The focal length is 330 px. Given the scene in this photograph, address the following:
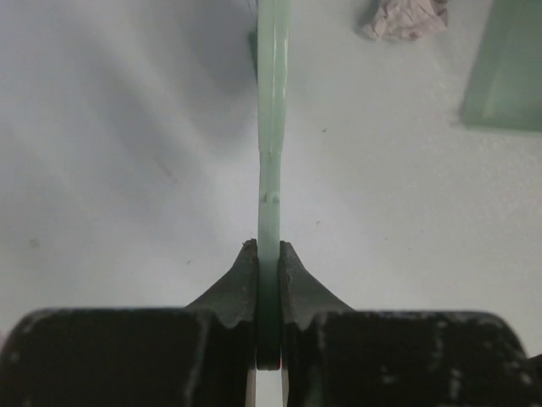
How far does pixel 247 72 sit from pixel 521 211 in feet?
0.739

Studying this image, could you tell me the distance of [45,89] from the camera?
0.764ft

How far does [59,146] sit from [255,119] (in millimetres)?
150

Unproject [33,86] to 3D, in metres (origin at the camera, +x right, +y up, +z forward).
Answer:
(-0.171, 0.086, 0.232)

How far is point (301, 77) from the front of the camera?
222 millimetres

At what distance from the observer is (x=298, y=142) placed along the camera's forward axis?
0.237m

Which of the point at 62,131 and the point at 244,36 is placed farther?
the point at 62,131

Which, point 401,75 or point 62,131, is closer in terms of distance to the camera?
point 401,75

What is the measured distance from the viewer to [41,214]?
26.8 centimetres

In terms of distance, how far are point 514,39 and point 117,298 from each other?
357mm

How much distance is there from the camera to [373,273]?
271mm

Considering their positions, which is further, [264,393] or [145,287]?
[264,393]

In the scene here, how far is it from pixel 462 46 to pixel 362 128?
0.261ft

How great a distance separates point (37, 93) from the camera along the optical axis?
234mm

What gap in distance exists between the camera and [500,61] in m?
0.212

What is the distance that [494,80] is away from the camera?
216 mm

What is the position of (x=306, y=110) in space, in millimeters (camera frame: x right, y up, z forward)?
(23, 67, 229)

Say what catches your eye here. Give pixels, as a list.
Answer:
- thin pale green scraper [273,127]
